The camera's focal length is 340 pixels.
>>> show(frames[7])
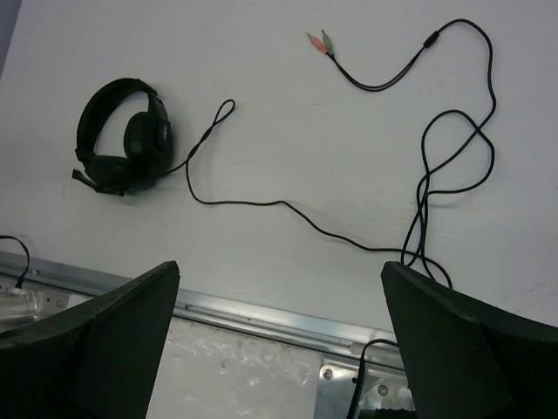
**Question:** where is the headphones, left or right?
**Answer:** left

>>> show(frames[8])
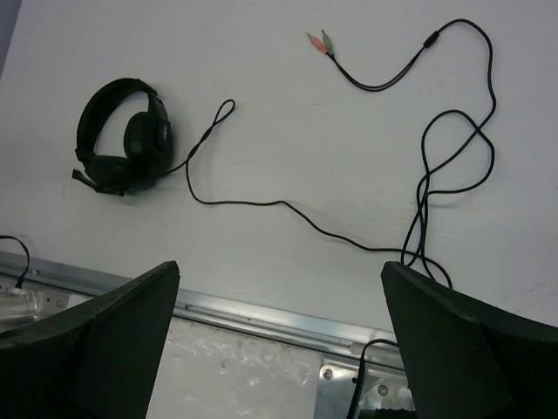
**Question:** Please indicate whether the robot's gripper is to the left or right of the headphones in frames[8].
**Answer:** right

